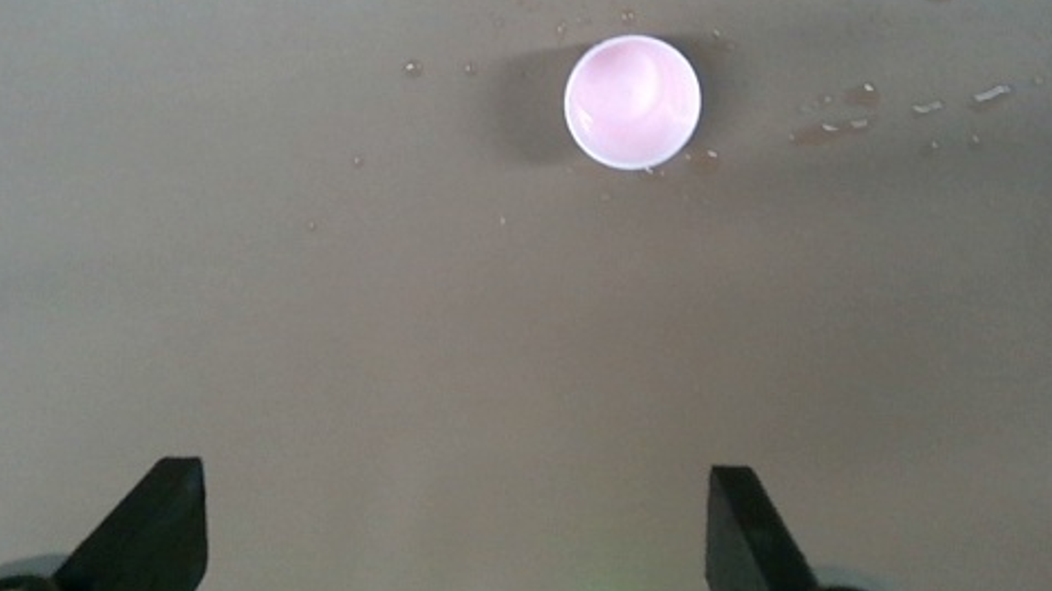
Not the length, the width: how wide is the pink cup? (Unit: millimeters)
approximately 77 mm

